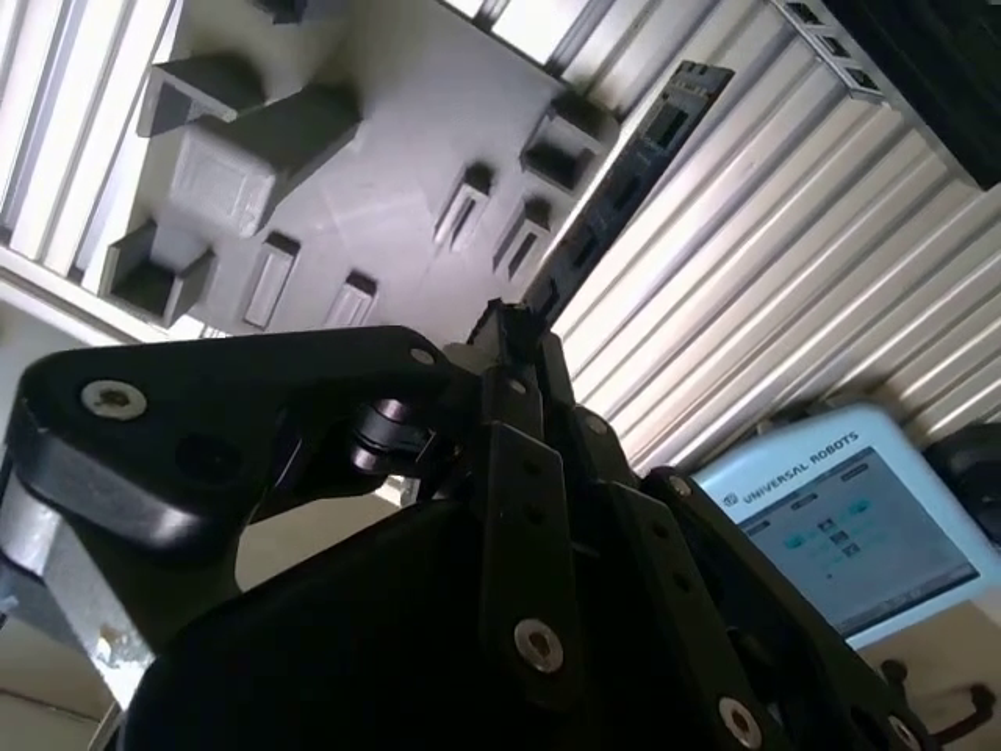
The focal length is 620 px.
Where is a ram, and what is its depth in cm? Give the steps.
Pixel: (626, 174)
Edge pixels: (535, 309), (709, 66)
Size in the image = sqrt((709 - 535)**2 + (309 - 66)**2) = 299 px
Physical size ~ 6.8 cm
Depth = focal length * physical size / size in the image = 620 * 6.8 / 299 = 14.1 cm
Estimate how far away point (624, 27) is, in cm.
29.0
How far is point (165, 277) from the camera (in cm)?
34.7
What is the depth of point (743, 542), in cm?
10.6
